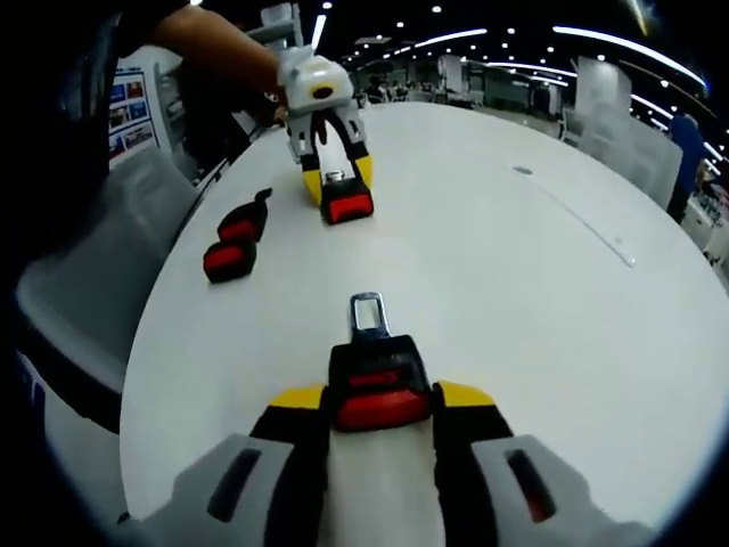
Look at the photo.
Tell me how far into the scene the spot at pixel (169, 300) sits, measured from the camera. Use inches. 7.8 in.
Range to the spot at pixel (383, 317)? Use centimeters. 15.6 cm.
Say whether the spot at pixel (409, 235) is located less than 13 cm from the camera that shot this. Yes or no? No.
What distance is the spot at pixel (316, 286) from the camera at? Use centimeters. 19.3 cm.
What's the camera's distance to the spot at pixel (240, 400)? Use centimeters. 12.7 cm.
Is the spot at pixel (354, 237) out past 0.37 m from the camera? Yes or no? No.
